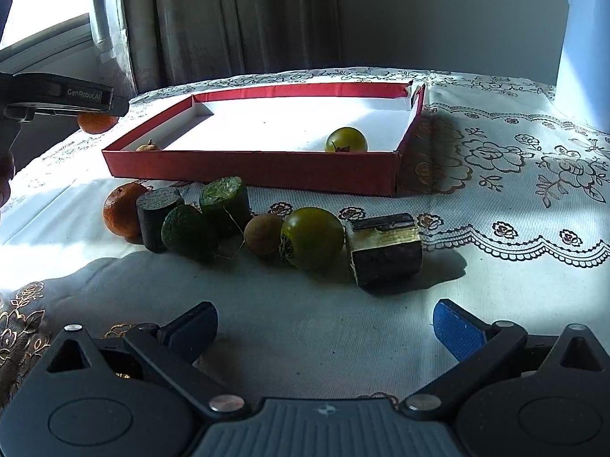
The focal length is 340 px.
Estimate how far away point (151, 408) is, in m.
0.050
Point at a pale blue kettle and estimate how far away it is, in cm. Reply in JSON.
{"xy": [584, 89], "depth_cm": 33.4}
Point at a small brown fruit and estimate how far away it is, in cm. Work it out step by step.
Position in the image: (262, 232)
Edges: (258, 256), (265, 213)
Apparent size = sqrt((265 - 258)**2 + (256 - 213)**2) = 44 px
Physical size ~ 2.5 cm
Distance from the camera = focal length * physical size / apparent size = 340 * 2.5 / 44 = 19.3 cm
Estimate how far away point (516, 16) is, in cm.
80.9
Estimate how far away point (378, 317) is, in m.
0.156
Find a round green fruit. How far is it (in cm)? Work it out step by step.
Position in the image: (312, 234)
Edges: (310, 269), (314, 208)
Apparent size = sqrt((314 - 310)**2 + (269 - 208)**2) = 61 px
Physical size ~ 3.3 cm
Distance from the camera = focal length * physical size / apparent size = 340 * 3.3 / 61 = 18.4 cm
